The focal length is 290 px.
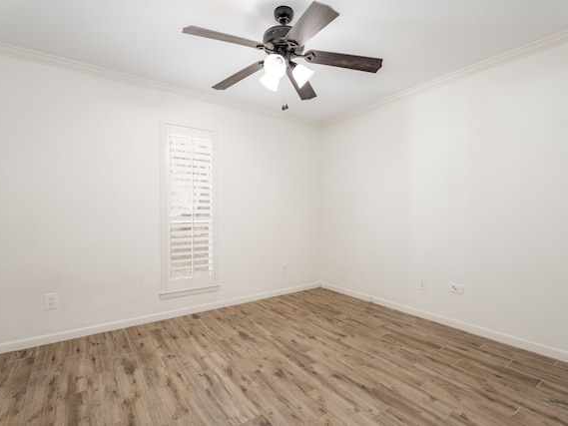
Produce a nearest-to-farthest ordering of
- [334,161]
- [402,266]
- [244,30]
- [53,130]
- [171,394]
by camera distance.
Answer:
[171,394] → [244,30] → [53,130] → [402,266] → [334,161]

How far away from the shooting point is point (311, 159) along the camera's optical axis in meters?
4.44

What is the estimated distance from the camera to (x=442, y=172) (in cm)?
302

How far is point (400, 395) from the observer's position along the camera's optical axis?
181 cm

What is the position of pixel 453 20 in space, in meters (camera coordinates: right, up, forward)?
(1.24, 1.40, 2.09)

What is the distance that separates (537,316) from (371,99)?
2727 millimetres

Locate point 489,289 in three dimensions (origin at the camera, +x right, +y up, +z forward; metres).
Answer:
(1.90, -0.71, 2.65)

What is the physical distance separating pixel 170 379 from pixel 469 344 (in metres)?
2.45

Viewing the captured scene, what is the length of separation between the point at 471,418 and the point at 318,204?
323cm

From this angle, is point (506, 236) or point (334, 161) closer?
point (506, 236)

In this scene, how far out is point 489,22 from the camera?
2.11 m

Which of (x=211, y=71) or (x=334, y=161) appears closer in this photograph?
(x=211, y=71)

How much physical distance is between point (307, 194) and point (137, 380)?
10.2 feet

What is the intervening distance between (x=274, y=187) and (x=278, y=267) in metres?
1.12

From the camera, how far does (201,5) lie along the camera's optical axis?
1971mm

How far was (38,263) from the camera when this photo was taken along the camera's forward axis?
256 centimetres

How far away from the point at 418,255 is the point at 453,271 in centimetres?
39

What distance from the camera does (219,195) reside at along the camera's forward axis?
11.6 ft

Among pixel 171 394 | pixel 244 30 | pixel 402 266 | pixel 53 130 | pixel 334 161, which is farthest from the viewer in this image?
pixel 334 161

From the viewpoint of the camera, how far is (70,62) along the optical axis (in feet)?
8.74

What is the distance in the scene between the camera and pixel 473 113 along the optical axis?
9.08ft

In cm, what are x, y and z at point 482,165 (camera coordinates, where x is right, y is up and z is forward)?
(187, 45, 270)

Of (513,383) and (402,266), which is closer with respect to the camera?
(513,383)
